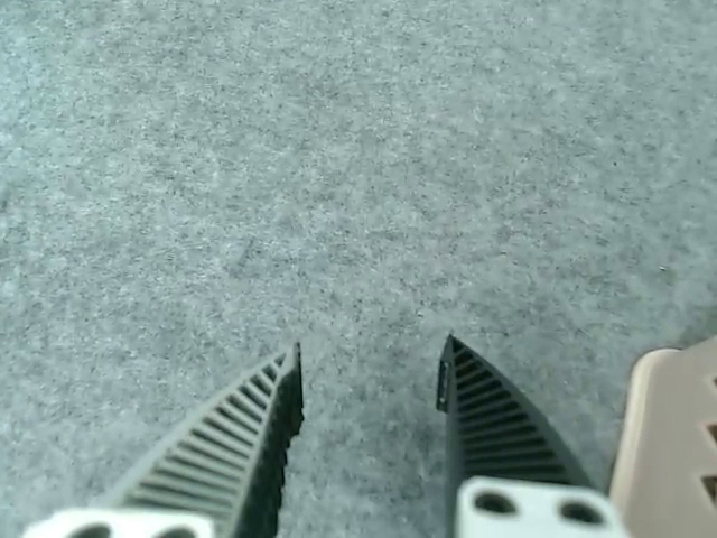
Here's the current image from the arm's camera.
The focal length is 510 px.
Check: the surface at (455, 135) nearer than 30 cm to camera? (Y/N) Y
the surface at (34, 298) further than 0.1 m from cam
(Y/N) Y
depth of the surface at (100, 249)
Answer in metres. Looks like 0.188 m.
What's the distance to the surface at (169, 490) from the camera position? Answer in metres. Close to 0.083 m.
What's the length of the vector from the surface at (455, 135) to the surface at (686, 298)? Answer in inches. Roughly 4.4 in.
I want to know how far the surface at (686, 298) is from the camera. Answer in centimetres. Approximately 20.1 cm.
